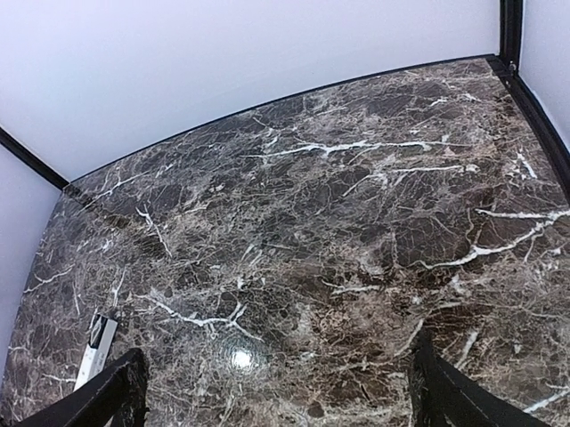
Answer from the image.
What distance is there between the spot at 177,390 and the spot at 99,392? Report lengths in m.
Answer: Straight line: 0.302 metres.
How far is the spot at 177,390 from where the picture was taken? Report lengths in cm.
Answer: Close to 30.8 centimetres.
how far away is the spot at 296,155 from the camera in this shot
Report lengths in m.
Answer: Looks like 0.424 metres.
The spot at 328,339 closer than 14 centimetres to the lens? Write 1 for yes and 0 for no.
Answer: 0
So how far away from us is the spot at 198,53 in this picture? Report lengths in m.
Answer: That's 0.471 metres.
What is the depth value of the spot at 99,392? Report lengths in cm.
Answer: I'd estimate 6.3 centimetres.
